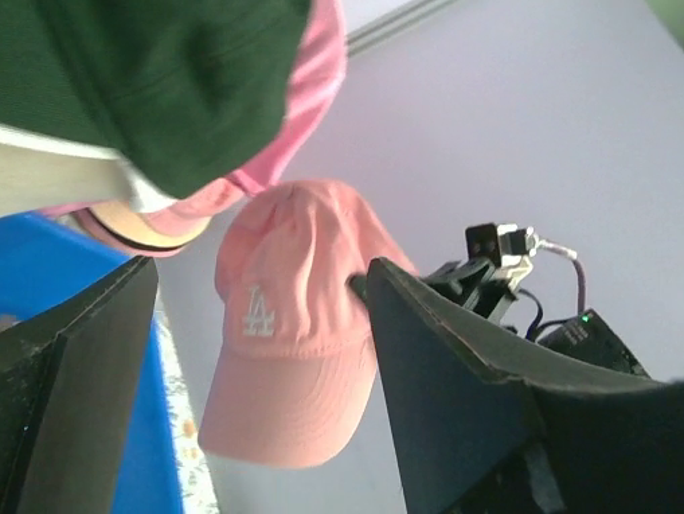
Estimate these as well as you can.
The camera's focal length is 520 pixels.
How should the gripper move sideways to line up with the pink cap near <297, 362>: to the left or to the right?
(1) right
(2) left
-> 1
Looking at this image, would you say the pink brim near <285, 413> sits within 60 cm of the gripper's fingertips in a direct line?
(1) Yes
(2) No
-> 1
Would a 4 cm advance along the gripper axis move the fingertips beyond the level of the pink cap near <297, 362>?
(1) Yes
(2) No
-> 2
